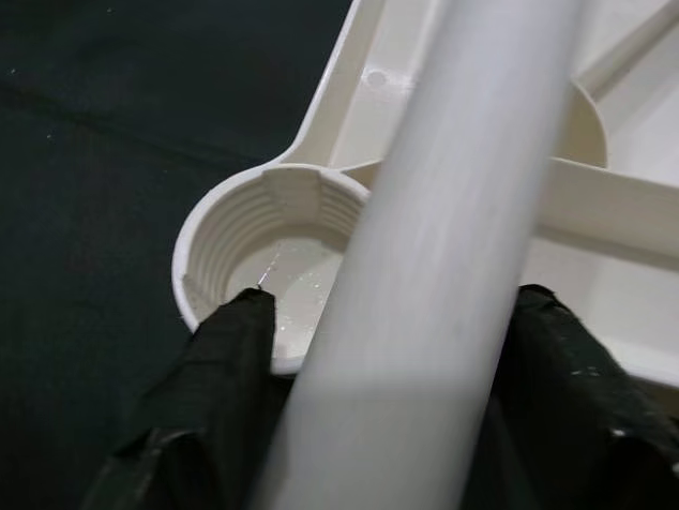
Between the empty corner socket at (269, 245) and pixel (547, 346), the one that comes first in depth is pixel (547, 346).
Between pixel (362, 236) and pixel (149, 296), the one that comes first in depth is pixel (362, 236).
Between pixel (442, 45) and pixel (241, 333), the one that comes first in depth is pixel (241, 333).
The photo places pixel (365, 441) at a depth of 6.8cm.
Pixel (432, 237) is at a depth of 7.7cm.
